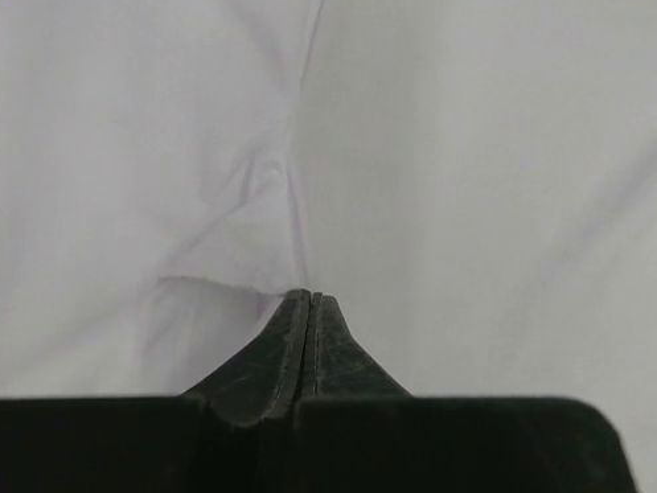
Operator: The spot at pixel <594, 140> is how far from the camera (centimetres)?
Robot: Roughly 20.4 cm.
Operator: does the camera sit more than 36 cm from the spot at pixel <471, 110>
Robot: No
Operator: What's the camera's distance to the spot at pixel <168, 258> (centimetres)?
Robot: Somewhere near 19.0 cm.
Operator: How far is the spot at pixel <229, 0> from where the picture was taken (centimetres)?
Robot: Maybe 18.1 cm.
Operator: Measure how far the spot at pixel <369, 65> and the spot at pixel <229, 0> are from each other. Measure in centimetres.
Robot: Approximately 5.4 cm.
